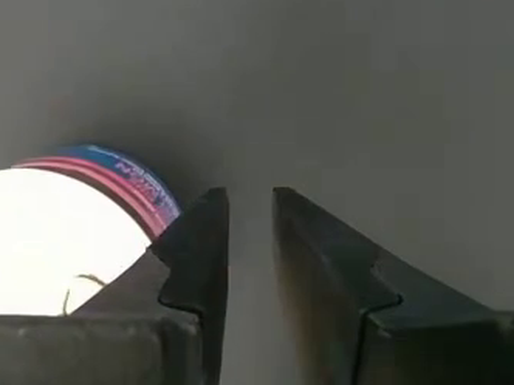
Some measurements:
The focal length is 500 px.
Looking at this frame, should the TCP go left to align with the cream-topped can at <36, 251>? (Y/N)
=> Y
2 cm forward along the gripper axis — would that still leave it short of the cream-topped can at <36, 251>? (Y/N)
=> Y
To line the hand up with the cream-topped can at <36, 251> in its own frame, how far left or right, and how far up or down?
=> left 6.1 cm, down 3.2 cm
